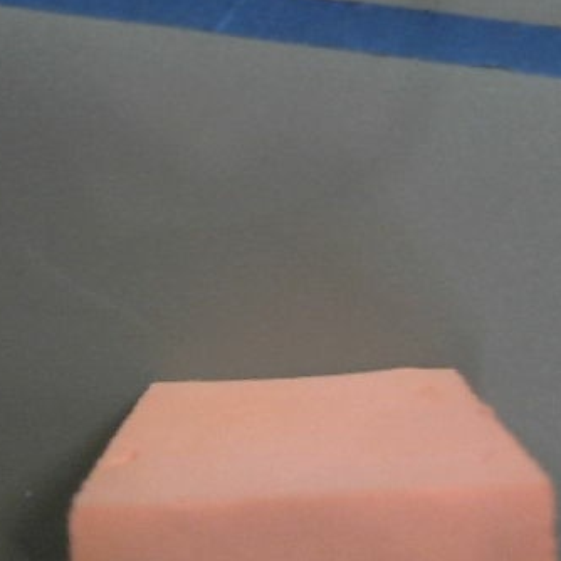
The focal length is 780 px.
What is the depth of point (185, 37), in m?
0.16
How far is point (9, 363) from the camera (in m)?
0.16
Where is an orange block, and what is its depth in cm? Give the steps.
Pixel: (377, 484)
Endpoints: (84, 485), (550, 485)
Size in pixels = 550 - 84 = 466 px
Real size: about 6.2 cm
Depth = focal length * real size / size in pixels = 780 * 6.2 / 466 = 10.4 cm
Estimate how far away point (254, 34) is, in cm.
15.7
